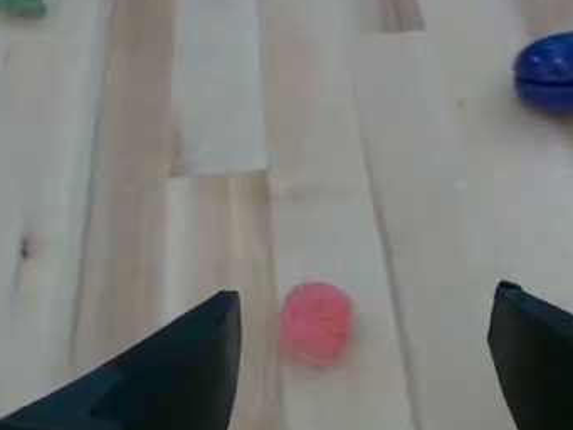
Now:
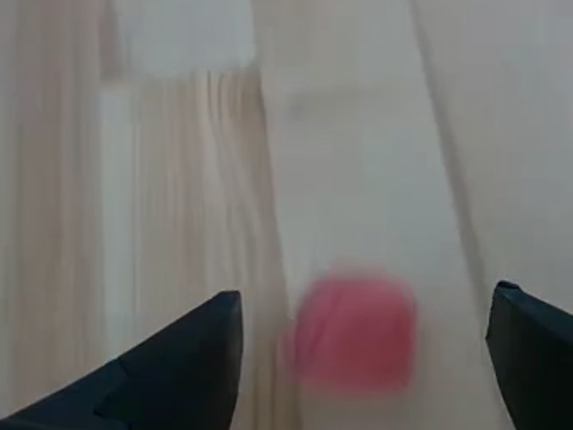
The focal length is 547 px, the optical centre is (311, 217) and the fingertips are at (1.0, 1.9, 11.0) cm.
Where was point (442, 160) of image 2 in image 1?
[377, 232]
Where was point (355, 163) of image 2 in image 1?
[324, 230]
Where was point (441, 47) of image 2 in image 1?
[380, 167]
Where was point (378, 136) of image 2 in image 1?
[339, 216]
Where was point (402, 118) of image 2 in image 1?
[354, 206]
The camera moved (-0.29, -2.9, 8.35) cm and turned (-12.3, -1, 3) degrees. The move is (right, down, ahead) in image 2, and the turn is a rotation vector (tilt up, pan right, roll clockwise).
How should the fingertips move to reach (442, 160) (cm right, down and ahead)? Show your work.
In image 1: (377, 232)
Lens distortion: small
Without the rotation = (377, 232) rotated by (12.3, 1, -3) degrees = (386, 109)
Shift in x = 386 - 442 = -56 px
Pixels from centre = 386 - 311 = 75 px
Depth = (focal length · move right - pixels from centre · move ahead) / shift = (547 · (-0.29) - 75 · 8.35) / (-56) = (-158.63 - 626.25) / (-56) = -784.88 / (-56) = 14.0 cm
Right of the camera = (x - centre x) · depth / focal length = (442 - 311) · 14.0 / 547 = 3.4 cm
Down from the camera = (y - centre y) · depth / focal length = (160 - 217) · 14.0 / 547 = -1.5 cm
From the fingertips = (right, down, depth) - fingertips = (3.4, -1.5, 14.0) - (1.0, 1.9, 11.0) = (2.4, -3.4, 3.0) cm
Between the fingers? no
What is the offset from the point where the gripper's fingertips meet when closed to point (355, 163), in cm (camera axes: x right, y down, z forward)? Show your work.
In image 1: (324, 230)
Lens distortion: small
Without the rotation = (324, 230) rotated by (12.3, 1, -3) degrees = (331, 110)
Shift in y = 110 - 163 = -53 px
Pixels from centre = 110 - 217 = -107 px
Depth = (focal length · move down - pixels from centre · move ahead) / shift = (547 · (-2.9) - (-107) · 8.35) / (-53) = (-1586.3 - (-893.45)) / (-53) = -692.85 / (-53) = 13.1 cm
Right of the camera = (x - centre x) · depth / focal length = (355 - 311) · 13.1 / 547 = 1.1 cm
Down from the camera = (y - centre y) · depth / focal length = (163 - 217) · 13.1 / 547 = -1.3 cm
From the fingertips = (right, down, depth) - fingertips = (1.1, -1.3, 13.1) - (1.0, 1.9, 11.0) = (0.1, -3.2, 2.1) cm
Between the fingers? no
